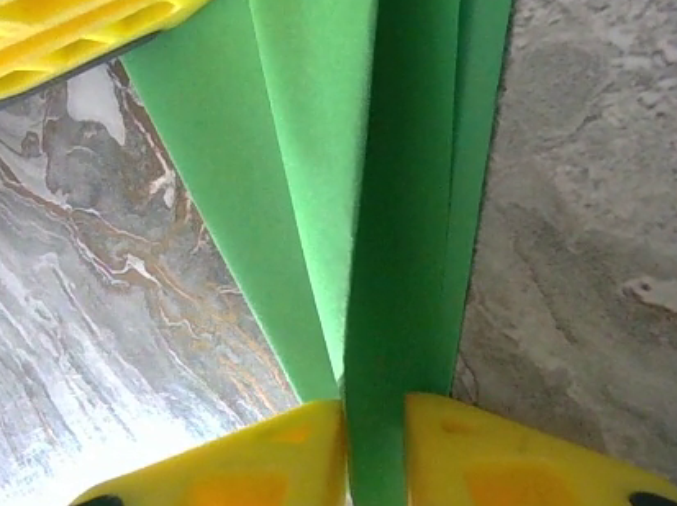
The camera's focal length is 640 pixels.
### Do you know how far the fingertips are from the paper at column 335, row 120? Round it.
5 centimetres

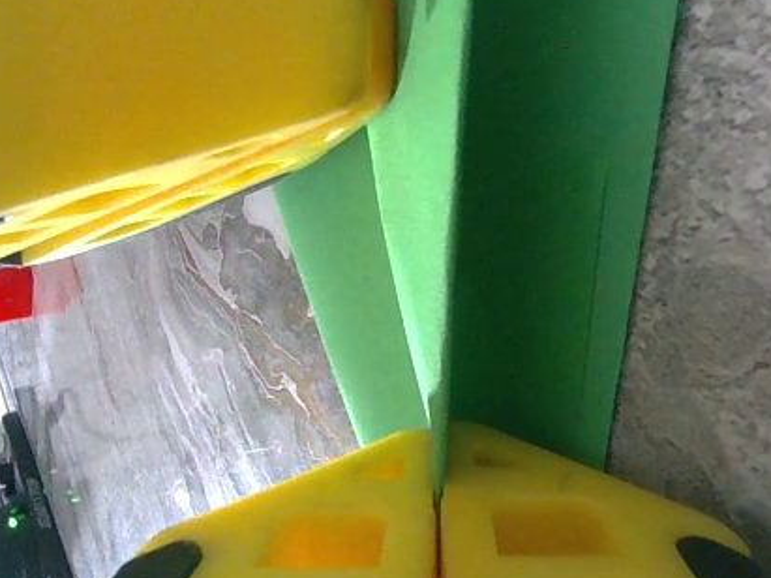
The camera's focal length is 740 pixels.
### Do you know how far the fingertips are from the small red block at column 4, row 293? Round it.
37 centimetres

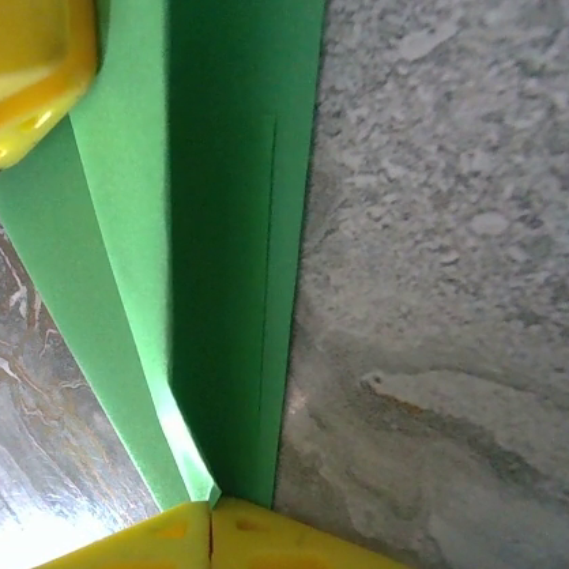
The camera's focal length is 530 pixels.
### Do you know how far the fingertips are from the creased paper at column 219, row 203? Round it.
6 centimetres

